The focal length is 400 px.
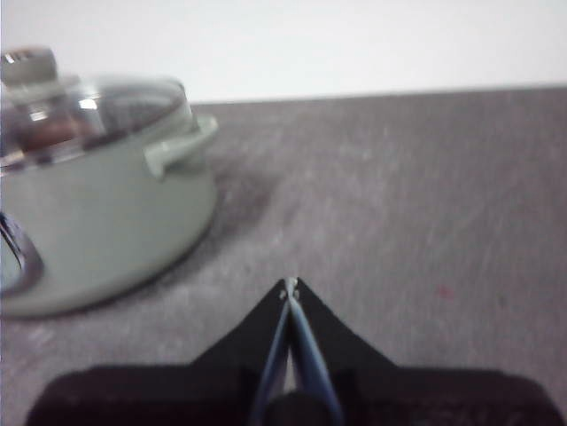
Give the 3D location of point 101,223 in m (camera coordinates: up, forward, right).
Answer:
(-0.008, 0.284, -0.134)

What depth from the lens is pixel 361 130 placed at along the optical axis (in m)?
0.593

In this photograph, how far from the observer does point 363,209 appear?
0.404m

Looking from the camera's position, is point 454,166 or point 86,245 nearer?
point 86,245

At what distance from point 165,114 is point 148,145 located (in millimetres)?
33

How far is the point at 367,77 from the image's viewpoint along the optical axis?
73.3 cm

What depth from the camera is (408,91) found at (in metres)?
0.717

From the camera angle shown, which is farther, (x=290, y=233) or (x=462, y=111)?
(x=462, y=111)

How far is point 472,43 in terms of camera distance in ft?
2.159

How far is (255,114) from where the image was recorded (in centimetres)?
72.7

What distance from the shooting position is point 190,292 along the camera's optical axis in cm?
33.2

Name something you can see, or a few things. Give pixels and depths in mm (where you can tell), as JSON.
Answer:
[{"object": "lid", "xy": [106, 102]}, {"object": "pot", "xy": [97, 222], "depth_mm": 283}, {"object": "egg", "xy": [49, 133]}]

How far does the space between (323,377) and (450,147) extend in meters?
0.473

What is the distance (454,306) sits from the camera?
0.280 metres

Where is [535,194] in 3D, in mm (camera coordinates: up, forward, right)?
(16, 384, 234)

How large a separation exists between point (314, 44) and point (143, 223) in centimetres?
54.8

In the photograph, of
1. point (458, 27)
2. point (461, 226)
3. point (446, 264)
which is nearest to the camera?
point (446, 264)

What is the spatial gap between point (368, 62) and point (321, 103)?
0.110 metres
